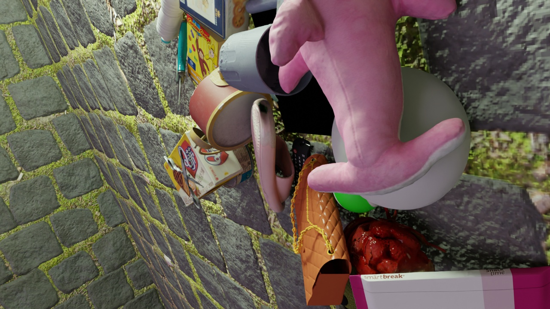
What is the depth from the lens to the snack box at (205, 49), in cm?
66.7
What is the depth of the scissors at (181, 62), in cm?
73.0
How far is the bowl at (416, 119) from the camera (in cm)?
40.0
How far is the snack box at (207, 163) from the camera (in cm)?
77.7
